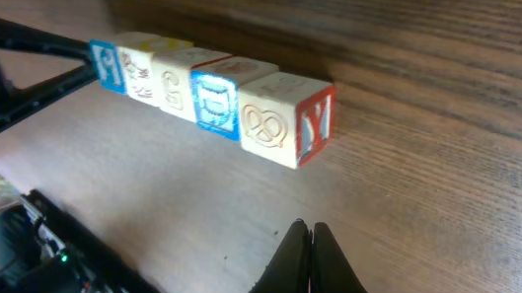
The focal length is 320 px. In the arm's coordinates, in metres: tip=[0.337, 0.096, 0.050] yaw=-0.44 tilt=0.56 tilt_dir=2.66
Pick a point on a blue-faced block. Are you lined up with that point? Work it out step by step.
Blue-faced block: at (217, 78)
Going straight down, the gripper lands at: (381, 153)
Offset right in the image ≈ -0.065 m
Offset up in the image ≈ 0.031 m
Image right, in the arm's axes = (cos(yaw), sin(yaw)) = (cos(-0.44), sin(-0.44)) = (0.905, -0.426)
Image up, in the arm's axes = (-sin(yaw), cos(yaw)) = (0.426, 0.905)
Move = offset right * image right + offset up * image up = -0.065 * (0.905, -0.426) + 0.031 * (0.426, 0.905) = (-0.046, 0.056) m
New position = tip + move = (0.337, 0.096) + (-0.046, 0.056) = (0.291, 0.152) m
Distance to move = sqrt((-0.046)^2 + 0.056^2) = 0.072 m
Lined up (within 0.02 m)? 0.072 >= 0.02, so no
